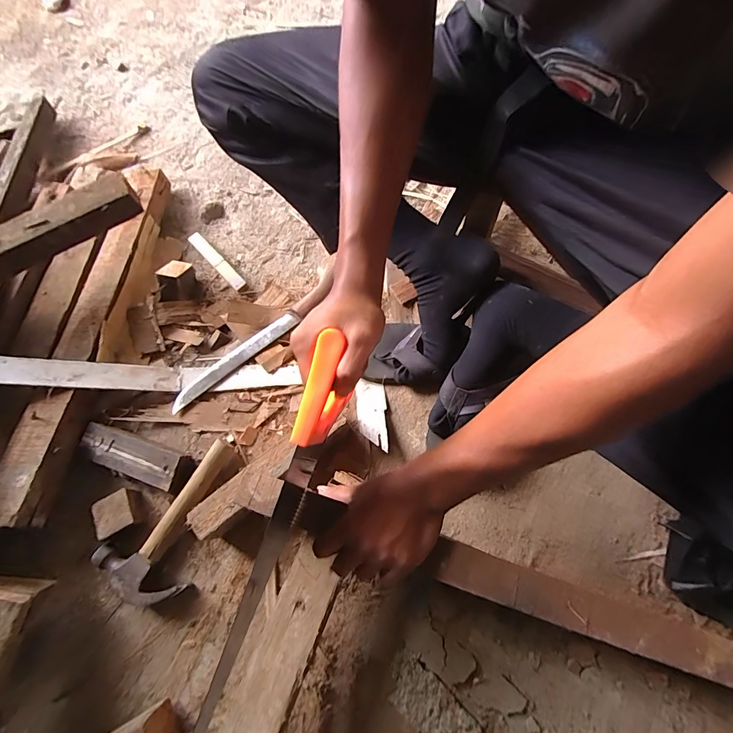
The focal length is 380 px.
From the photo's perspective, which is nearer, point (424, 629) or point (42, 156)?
point (424, 629)

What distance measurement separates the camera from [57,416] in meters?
0.537

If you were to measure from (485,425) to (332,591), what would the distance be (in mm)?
265

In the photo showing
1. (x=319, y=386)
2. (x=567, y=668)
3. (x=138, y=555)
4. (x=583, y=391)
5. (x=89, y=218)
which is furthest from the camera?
(x=89, y=218)

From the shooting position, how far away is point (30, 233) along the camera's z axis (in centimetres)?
55.0

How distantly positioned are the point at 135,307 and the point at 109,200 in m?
0.171

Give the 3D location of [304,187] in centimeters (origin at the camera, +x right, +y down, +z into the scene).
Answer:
(-8.6, -25.0, 53.9)

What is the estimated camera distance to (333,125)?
0.470 m

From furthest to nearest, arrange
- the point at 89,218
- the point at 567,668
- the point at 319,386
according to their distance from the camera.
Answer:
the point at 89,218 → the point at 567,668 → the point at 319,386

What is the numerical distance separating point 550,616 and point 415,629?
0.580 feet

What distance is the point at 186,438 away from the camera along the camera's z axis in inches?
22.59

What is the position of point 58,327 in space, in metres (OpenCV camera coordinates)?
(-0.494, -0.063, 0.616)

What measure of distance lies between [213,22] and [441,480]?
135.8cm

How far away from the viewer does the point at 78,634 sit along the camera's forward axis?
0.492 meters

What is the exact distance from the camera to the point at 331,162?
0.499 metres

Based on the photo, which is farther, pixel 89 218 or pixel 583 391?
pixel 89 218

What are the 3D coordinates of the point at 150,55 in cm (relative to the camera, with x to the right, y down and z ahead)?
(-57.5, -82.5, 102.1)

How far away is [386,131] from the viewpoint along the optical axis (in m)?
0.330

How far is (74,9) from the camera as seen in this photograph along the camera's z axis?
1.129 metres

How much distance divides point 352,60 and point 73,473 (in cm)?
62.1

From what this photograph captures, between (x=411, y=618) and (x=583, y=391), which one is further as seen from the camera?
(x=411, y=618)

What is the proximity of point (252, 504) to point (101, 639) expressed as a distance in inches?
12.69

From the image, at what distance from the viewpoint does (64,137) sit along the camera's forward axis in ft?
2.916
